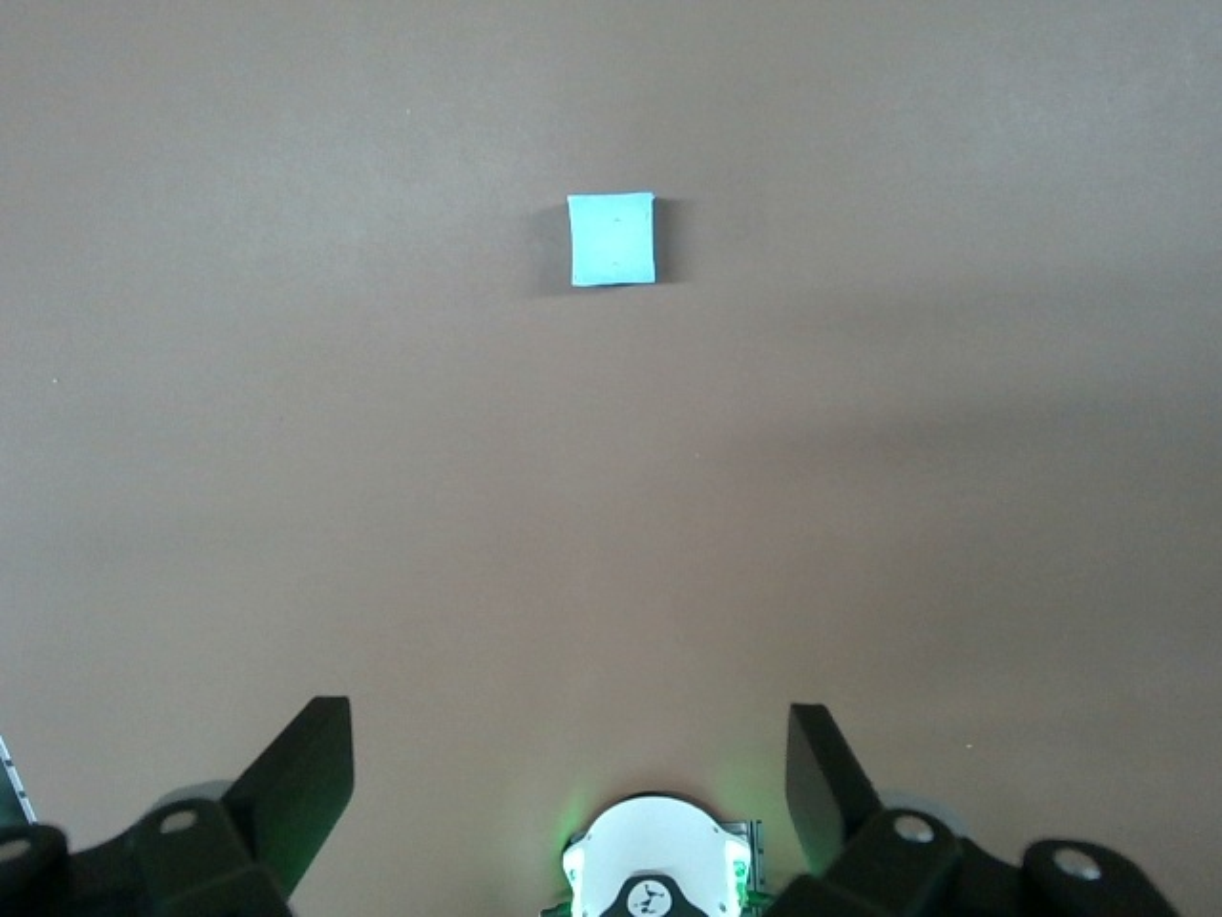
Edge to edge, the light blue block spans five centimetres.
